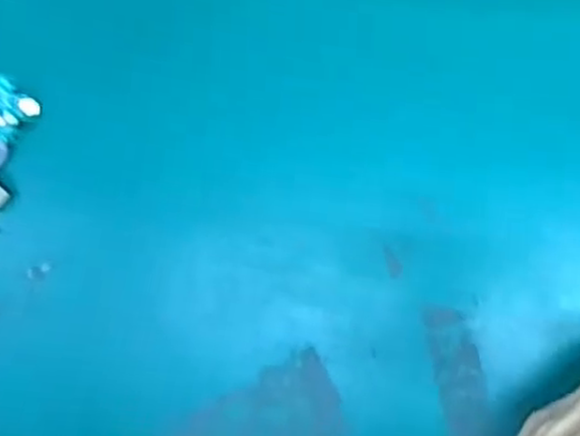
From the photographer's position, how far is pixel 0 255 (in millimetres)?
393

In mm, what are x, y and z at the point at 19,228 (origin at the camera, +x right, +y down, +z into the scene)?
(-142, 2, 395)

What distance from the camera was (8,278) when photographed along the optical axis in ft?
1.277

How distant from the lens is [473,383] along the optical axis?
34.1cm

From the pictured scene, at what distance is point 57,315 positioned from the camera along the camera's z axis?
38.4cm

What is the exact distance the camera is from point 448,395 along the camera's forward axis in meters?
0.342

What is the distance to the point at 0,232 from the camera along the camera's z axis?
39.4cm

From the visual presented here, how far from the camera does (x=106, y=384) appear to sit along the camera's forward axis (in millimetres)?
371

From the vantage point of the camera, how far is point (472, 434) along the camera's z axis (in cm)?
33.9

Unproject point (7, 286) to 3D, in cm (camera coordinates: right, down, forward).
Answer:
(-14.5, 3.2, 38.9)

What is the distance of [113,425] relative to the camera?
0.367m

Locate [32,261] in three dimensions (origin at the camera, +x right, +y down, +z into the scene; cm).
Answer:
(-13.3, 2.0, 39.1)
